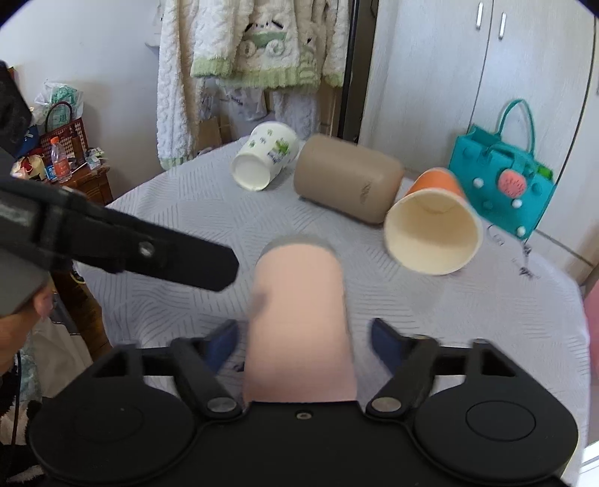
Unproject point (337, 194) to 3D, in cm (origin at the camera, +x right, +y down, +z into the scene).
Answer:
(3.5, -6.5, 26.7)

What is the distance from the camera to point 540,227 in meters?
0.662

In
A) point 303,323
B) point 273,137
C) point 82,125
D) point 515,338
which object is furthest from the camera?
point 82,125

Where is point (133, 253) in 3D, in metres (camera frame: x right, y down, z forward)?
(-0.050, -0.002, 0.071)

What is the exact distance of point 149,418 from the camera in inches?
1.87

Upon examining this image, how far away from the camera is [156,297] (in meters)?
0.196

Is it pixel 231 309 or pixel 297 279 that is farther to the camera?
pixel 231 309

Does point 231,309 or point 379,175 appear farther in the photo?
point 379,175

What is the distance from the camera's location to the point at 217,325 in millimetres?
186

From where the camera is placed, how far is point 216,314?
19.3 cm

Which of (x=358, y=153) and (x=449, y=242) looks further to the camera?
(x=358, y=153)

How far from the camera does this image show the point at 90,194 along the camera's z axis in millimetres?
771

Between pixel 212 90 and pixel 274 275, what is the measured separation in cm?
140.2

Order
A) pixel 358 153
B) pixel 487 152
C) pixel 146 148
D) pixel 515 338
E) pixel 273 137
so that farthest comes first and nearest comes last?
pixel 146 148 > pixel 487 152 > pixel 273 137 > pixel 358 153 > pixel 515 338

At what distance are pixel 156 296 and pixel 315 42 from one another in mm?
801

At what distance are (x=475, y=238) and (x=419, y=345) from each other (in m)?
0.164

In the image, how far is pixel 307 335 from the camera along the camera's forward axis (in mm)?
109

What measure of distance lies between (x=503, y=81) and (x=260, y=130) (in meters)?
0.728

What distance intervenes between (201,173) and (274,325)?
0.297 m

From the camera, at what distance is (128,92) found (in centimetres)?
93.5

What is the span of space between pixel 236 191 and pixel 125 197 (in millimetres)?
146

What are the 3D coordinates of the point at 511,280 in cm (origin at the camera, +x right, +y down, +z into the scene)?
(23.4, 2.1, 24.7)

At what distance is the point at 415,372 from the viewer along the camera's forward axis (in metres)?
0.070
